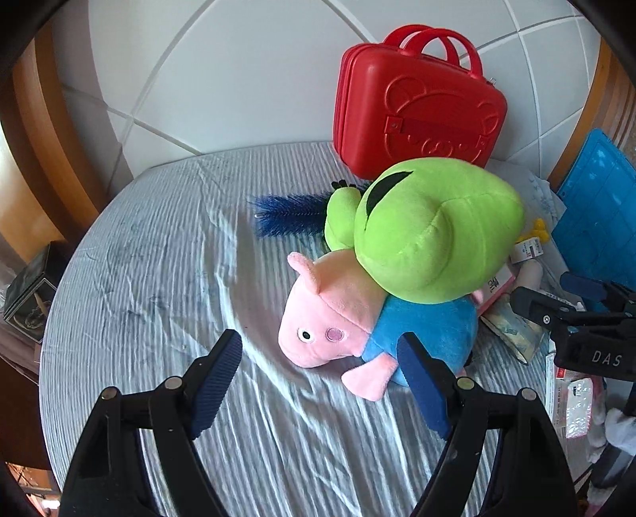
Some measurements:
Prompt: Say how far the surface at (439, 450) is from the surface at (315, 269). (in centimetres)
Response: Somewhere around 22.9 cm.

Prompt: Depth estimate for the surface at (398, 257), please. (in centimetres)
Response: Roughly 11.8 cm from the viewpoint.

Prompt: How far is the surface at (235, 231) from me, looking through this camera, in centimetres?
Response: Roughly 32.1 cm.

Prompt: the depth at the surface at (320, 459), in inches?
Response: Depth: 6.9 in.

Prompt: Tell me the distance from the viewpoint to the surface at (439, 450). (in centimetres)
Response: The depth is 17.4 cm.

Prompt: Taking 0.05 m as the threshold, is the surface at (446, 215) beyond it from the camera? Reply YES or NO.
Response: YES

